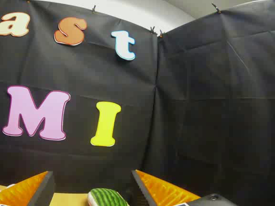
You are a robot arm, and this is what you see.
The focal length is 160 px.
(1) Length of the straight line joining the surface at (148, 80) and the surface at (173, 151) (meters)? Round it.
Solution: Somewhere around 0.63 m.
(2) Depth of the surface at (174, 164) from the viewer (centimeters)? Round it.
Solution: Around 96 cm.
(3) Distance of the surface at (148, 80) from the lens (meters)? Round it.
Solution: Approximately 1.24 m.
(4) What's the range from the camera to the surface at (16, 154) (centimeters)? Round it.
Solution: Estimated at 62 cm.
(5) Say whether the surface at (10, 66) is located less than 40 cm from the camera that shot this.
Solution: No
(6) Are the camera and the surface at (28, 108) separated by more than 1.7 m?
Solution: No
